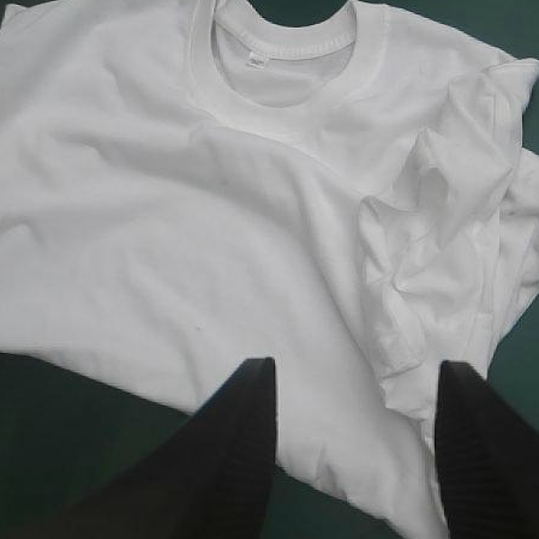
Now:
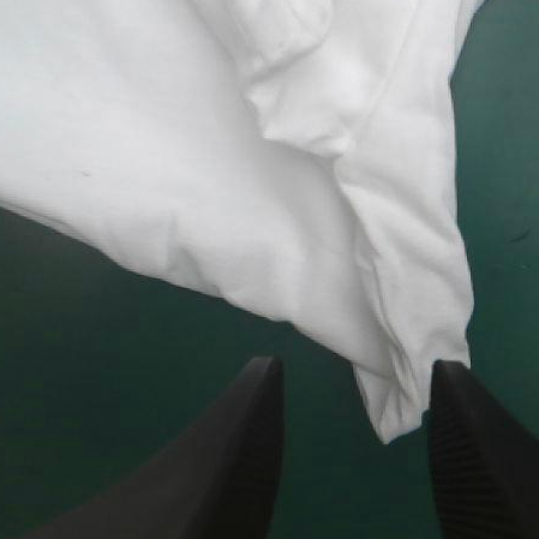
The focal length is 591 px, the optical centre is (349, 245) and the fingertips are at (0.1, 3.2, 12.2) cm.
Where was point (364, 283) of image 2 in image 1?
[434, 497]
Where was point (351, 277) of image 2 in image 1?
[426, 494]
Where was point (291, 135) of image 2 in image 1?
[399, 406]
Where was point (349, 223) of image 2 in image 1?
[427, 460]
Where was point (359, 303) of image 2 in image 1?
[430, 511]
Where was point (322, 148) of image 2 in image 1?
[415, 415]
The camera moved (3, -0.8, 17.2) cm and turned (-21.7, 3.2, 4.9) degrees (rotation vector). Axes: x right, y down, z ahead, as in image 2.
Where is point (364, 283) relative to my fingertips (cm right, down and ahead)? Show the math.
In image 1: (434, 497)
Lens distortion: small
With the camera's turn undone = (434, 497) rotated by (21.7, -3.2, -4.9) degrees = (405, 253)
Disparity in x = 405 − 364 = 41 px
Pixels from centre = 405 − 349 = 56 px
Depth = (focal length × move right − pixels from centre × move ahead) ÷ disparity = (591 × 3 − 56 × 17.2) ÷ 41 = (1773 − 963.2) ÷ 41 = 809.8 ÷ 41 = 19.8 cm
Right of the camera = (x − centre x) × depth ÷ focal length = (364 − 349) × 19.8 ÷ 591 = 0.5 cm
Down from the camera = (y − centre y) × depth ÷ focal length = (283 − 245) × 19.8 ÷ 591 = 1.3 cm
From the fingertips = (right, down, depth) − fingertips = (0.5, 1.3, 19.8) − (0.1, 3.2, 12.2) = (0.4, -1.9, 7.6) cm
Is that point where the fingertips would close? no
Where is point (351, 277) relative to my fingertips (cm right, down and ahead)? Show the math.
In image 1: (426, 494)
Lens distortion: small
With the camera's turn undone = (426, 494) rotated by (21.7, -3.2, -4.9) degrees = (398, 251)
Disparity in x = 398 − 351 = 47 px
Pixels from centre = 398 − 349 = 49 px
Depth = (focal length × move right − pixels from centre × move ahead) ÷ disparity = (591 × 3 − 49 × 17.2) ÷ 47 = (1773 − 842.8) ÷ 47 = 930.2 ÷ 47 = 19.8 cm
Right of the camera = (x − centre x) × depth ÷ focal length = (351 − 349) × 19.8 ÷ 591 = 0.1 cm
Down from the camera = (y − centre y) × depth ÷ focal length = (277 − 245) × 19.8 ÷ 591 = 1.1 cm
From the fingertips = (right, down, depth) − fingertips = (0.1, 1.1, 19.8) − (0.1, 3.2, 12.2) = (0.0, -2.1, 7.6) cm
Is that point where the fingertips would close? no
